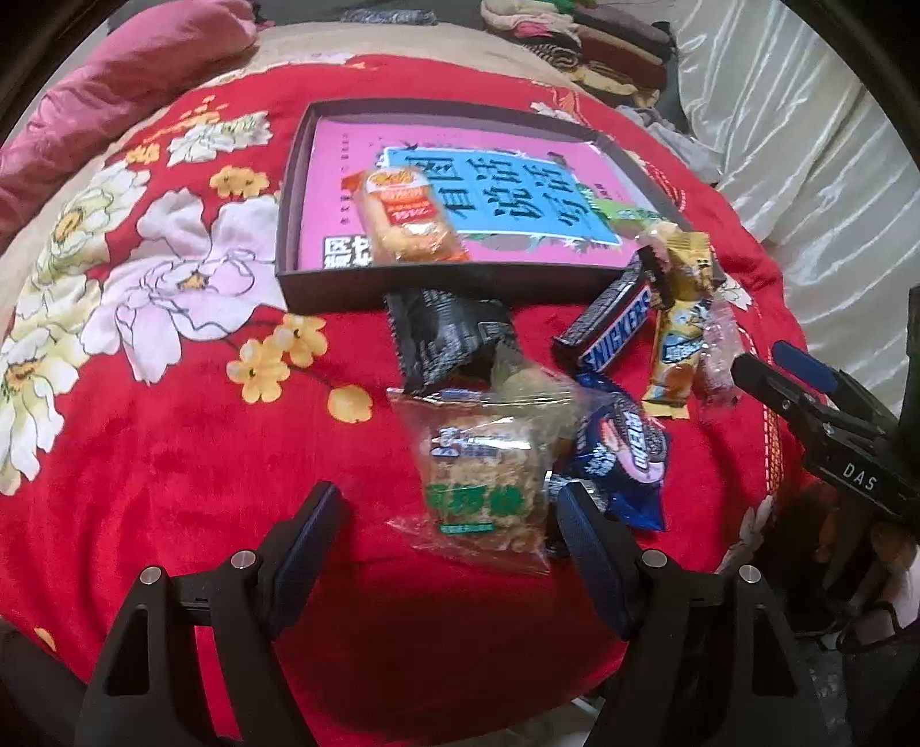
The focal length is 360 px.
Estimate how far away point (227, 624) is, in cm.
4.9
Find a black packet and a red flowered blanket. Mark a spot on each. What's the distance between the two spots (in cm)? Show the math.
Black packet: pixel (445, 335), depth ~ 13.2 cm
Red flowered blanket: pixel (173, 413), depth ~ 11.4 cm
Offset across the image ~ 11.8 cm
Depth offset = 13.2 - 11.4 = 1.8 cm
Straight-line distance = sqrt(offset across the image**2 + depth offset**2) = sqrt(11.8**2 + 1.8**2) = 11.9 cm
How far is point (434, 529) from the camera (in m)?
0.12
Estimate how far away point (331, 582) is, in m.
0.11
